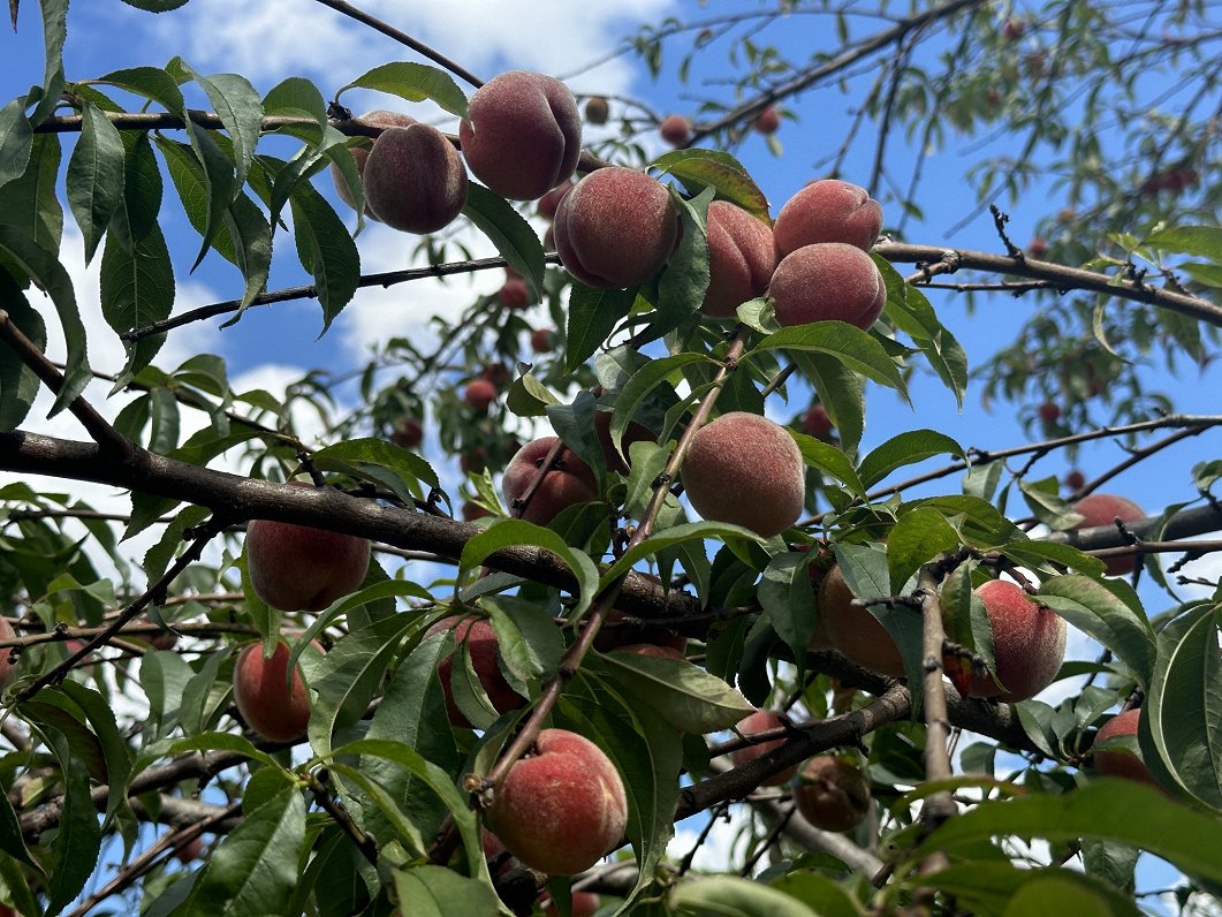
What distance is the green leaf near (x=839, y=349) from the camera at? The distance from the camera to the green leaf near (x=839, y=349) is 0.909 m.
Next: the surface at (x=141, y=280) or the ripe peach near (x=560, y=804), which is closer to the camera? Weighing the surface at (x=141, y=280) against the ripe peach near (x=560, y=804) for camera distance, the nearer is the ripe peach near (x=560, y=804).
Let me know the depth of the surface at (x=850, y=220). The camera is separated from the surface at (x=850, y=220) by 1.075 m.
